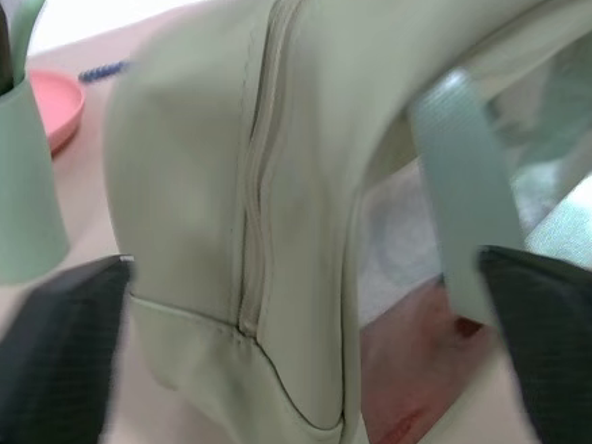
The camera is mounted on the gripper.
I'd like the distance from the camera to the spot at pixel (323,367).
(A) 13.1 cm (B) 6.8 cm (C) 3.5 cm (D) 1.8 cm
(A) 13.1 cm

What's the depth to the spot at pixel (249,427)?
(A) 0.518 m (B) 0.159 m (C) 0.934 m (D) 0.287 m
(B) 0.159 m

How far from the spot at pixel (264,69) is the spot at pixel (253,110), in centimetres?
0.9 cm.

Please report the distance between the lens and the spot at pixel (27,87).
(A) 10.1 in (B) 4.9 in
(A) 10.1 in

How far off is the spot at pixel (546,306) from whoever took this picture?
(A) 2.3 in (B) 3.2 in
(B) 3.2 in

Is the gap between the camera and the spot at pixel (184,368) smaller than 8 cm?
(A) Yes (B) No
(B) No

